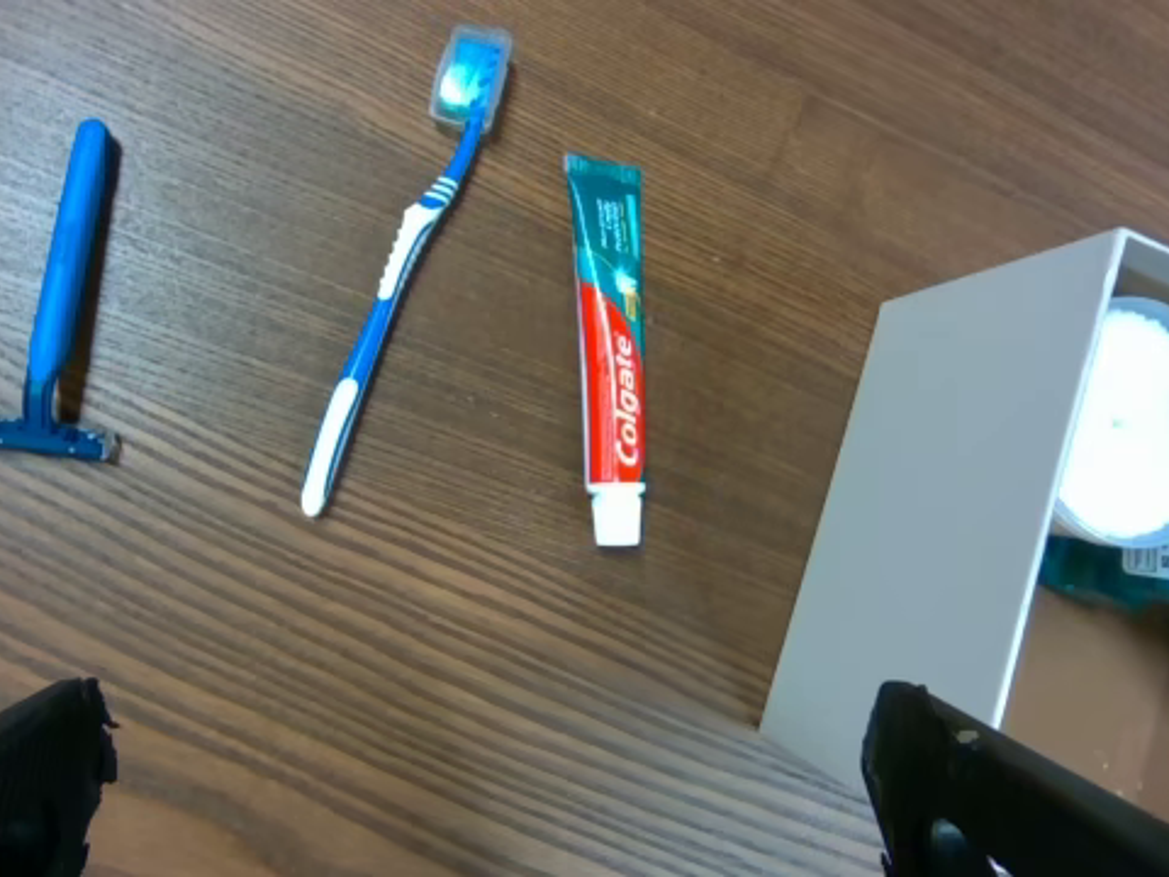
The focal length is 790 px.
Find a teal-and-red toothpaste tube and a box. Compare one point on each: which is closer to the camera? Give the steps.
Teal-and-red toothpaste tube: pixel (605, 183), depth ≈ 29.4 cm
Box: pixel (1126, 693), depth ≈ 33.8 cm
Compare the depths: 29.4 < 33.8
Answer: teal-and-red toothpaste tube
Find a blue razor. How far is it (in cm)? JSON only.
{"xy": [32, 434], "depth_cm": 25.4}
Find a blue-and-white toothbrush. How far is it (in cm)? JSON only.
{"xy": [476, 62], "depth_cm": 28.4}
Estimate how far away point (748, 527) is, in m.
0.310
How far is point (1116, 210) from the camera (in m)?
0.349
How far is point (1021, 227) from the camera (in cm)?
33.9
